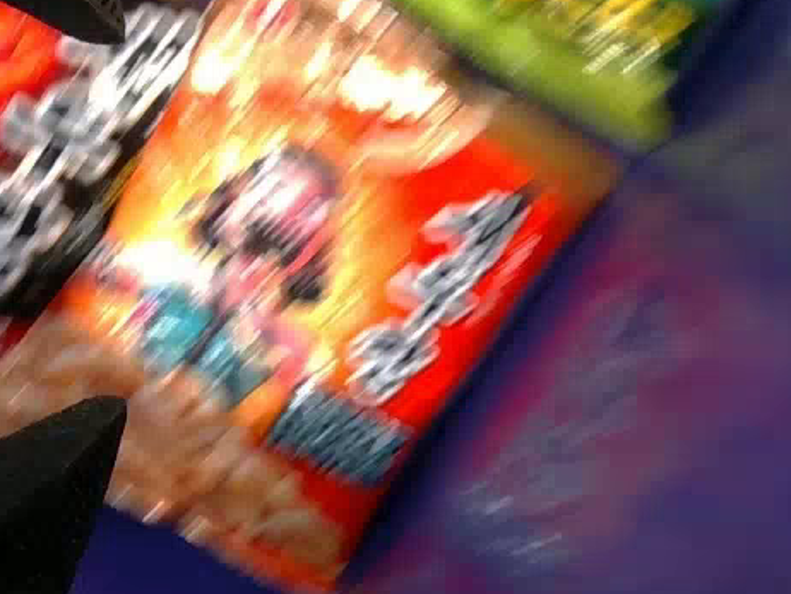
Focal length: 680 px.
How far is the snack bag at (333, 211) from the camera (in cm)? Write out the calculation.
Actual size ≈ 21.6 cm
Endpoints: (145, 519), (436, 45)
Apparent size = sqrt((436 - 145)^2 + (519 - 45)^2) = 556 px
Depth = focal length * actual size / apparent size = 680 * 21.6 / 556 = 26.4 cm
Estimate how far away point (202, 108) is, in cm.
25.4
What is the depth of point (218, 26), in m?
0.256
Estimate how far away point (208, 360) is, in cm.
24.8
